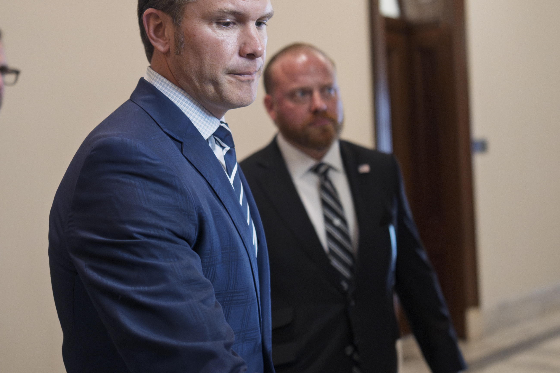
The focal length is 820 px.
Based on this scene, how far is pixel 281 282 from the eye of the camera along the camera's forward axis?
262 centimetres

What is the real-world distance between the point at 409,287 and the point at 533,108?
5.57 meters

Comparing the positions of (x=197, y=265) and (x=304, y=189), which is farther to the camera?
(x=304, y=189)

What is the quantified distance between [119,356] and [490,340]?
577cm

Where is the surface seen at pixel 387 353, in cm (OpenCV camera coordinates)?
(33, 52, 259)

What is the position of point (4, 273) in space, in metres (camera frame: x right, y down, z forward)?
(-1.20, 0.38, 3.51)

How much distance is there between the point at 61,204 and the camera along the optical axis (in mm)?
1421

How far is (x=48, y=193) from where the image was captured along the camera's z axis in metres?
3.69

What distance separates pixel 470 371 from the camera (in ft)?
18.9

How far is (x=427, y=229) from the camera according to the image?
6.87 m

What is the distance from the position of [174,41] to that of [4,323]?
2.29 meters

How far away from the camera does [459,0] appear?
674 centimetres

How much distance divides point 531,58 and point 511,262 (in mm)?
1961

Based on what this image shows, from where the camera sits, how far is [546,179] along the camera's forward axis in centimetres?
807

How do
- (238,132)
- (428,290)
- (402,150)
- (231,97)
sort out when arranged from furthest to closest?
1. (402,150)
2. (238,132)
3. (428,290)
4. (231,97)

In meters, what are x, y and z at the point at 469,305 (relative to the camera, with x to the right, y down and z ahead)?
(1.48, 0.94, 6.62)

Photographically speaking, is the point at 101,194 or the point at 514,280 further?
the point at 514,280

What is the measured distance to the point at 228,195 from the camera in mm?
1523

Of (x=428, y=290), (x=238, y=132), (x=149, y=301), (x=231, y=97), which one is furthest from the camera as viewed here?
(x=238, y=132)

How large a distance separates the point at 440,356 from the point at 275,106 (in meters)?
1.03

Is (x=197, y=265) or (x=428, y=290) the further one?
(x=428, y=290)

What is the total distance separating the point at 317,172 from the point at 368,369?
693 mm

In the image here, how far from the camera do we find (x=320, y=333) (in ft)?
8.40
